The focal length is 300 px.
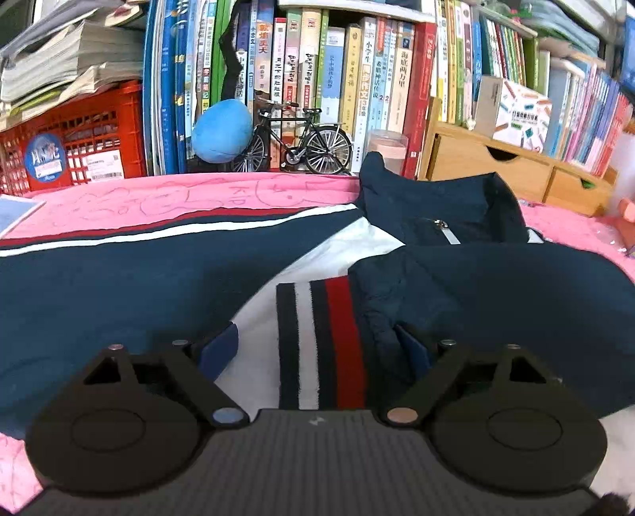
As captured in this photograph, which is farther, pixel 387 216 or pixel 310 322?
pixel 387 216

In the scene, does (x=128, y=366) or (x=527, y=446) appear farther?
(x=128, y=366)

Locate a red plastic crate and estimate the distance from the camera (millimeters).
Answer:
[76,143], 266 millimeters

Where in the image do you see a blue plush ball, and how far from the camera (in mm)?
(222, 131), 284 mm

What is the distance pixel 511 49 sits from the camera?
0.307 metres

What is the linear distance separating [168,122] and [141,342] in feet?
0.889

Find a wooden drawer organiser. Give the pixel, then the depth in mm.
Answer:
(516, 167), 354 mm

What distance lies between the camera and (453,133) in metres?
0.337

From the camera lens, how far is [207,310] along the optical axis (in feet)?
0.525

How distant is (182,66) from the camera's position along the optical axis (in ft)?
0.845

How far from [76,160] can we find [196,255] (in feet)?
0.910

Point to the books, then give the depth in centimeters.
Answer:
(362,93), 33.7 centimeters

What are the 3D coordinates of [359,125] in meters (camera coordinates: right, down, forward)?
(0.056, -0.175, 0.362)

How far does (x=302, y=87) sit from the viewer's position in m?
0.323

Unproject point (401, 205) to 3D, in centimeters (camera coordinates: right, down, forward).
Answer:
(8.0, -5.0, 27.2)

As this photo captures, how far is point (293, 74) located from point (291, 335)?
1.009 feet

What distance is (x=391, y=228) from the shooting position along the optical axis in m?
0.227

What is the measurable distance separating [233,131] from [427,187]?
0.218 m

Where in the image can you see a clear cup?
(387, 149)

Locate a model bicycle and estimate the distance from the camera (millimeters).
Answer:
(298, 143), 355 millimeters

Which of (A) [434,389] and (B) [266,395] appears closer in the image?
(A) [434,389]

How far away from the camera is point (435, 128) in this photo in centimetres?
33.4

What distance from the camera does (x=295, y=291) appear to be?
176 millimetres
